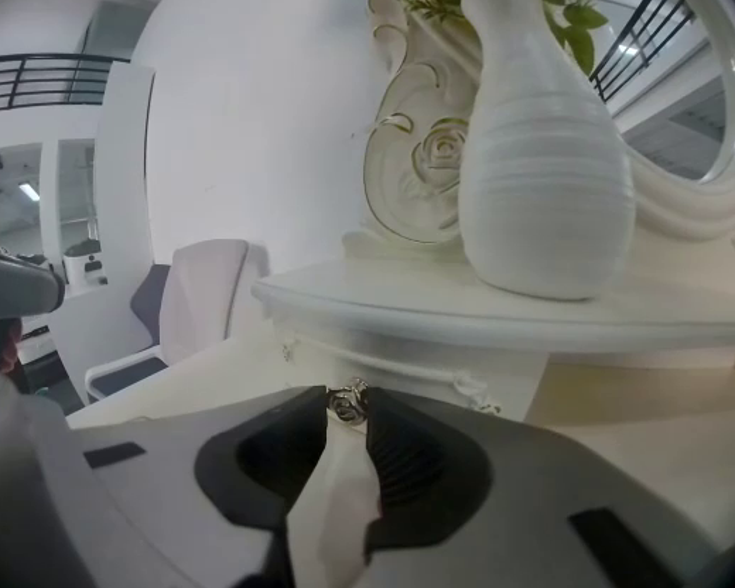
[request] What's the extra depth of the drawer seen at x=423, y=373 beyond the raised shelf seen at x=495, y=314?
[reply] 2.5cm
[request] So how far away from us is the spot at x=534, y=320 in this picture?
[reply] 7.1cm
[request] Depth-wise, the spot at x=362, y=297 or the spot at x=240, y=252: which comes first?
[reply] the spot at x=362, y=297
